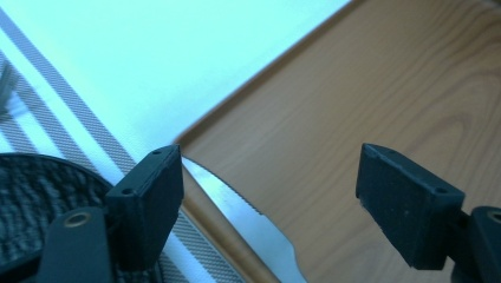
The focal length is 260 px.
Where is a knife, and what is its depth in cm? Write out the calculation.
Location: (265, 238)
Edges: (234, 228), (255, 209)
Size in the image = sqrt((255 - 234)**2 + (228 - 209)**2) = 28 px
Physical size ~ 1.8 cm
Distance = focal length * physical size / size in the image = 260 * 1.8 / 28 = 16.7 cm
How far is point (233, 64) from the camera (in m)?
0.229
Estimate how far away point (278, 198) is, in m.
0.175
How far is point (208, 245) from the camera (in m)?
0.162
